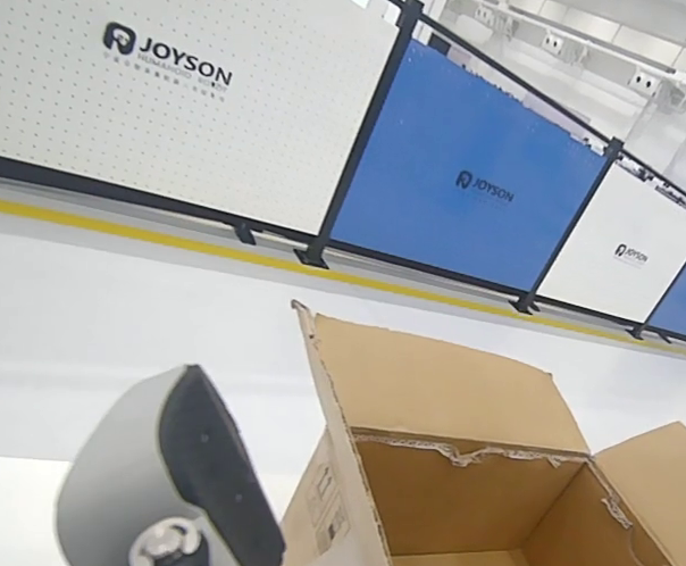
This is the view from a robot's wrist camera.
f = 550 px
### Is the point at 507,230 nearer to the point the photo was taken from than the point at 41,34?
nope

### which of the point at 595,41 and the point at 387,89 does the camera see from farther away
the point at 595,41

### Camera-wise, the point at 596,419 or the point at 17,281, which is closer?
the point at 17,281

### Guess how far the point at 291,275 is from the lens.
around 8.2 ft

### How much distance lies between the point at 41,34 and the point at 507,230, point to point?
around 6.9 ft

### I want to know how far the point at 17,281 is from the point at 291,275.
around 3.3 ft

